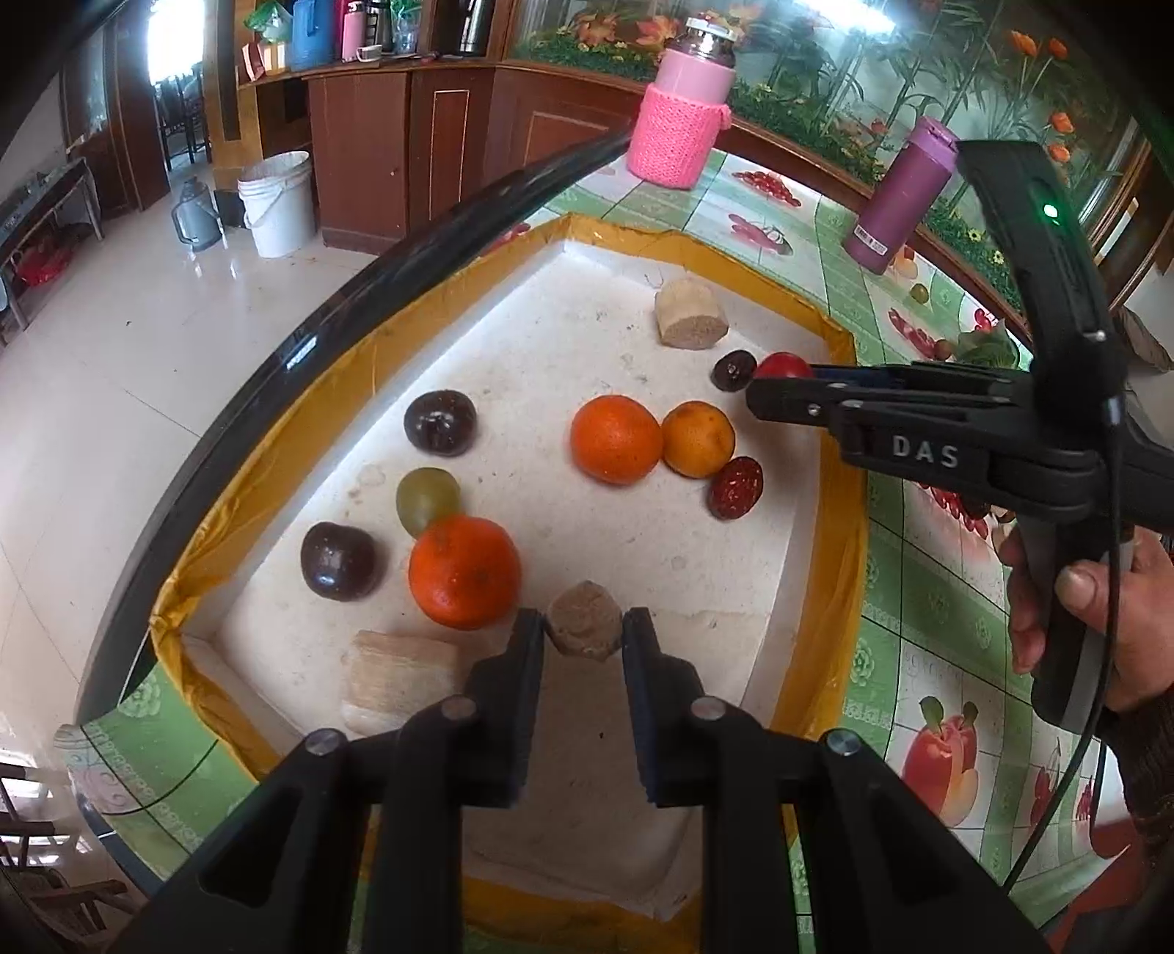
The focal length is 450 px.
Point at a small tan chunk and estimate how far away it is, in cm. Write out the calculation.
Position in the image: (585, 621)
Endpoints: (562, 592), (608, 656)
Span in the image = √((608 − 562)² + (656 − 592)²) = 79 px
Actual span ≈ 2.1 cm
Depth = focal length × actual span ÷ span in the image = 450 × 2.1 ÷ 79 = 12.0 cm
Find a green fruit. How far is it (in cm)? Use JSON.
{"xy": [428, 497], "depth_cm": 14.3}
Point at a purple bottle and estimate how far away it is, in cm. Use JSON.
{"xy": [899, 197], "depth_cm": 30.8}
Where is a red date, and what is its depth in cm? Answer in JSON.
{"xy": [736, 487], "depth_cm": 17.3}
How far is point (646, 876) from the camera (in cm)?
11.1
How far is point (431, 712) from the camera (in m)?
0.07
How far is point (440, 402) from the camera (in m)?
0.16
